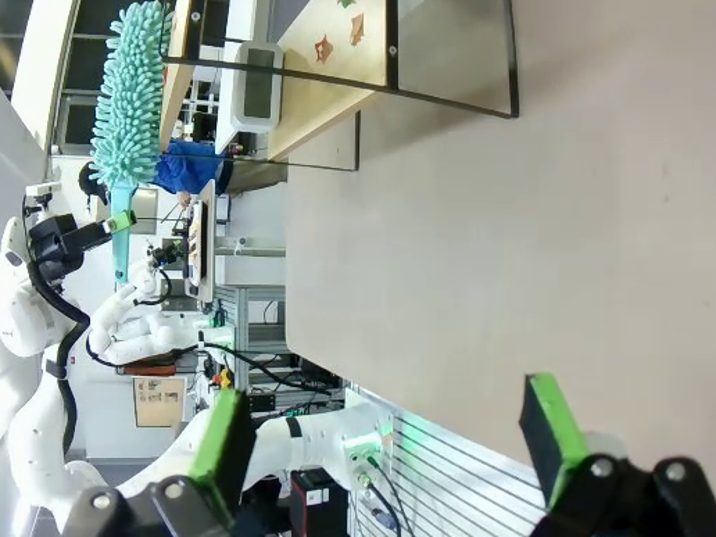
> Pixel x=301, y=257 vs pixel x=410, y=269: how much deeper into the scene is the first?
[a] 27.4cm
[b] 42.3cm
b
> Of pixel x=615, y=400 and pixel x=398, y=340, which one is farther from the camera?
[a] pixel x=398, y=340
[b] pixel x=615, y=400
a
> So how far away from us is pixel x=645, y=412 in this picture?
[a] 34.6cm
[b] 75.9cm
a
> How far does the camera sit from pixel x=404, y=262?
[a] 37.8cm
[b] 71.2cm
b
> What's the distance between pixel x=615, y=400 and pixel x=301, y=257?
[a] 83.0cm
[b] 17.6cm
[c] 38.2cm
a
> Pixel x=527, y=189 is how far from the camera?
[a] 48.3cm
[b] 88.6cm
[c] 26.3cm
a
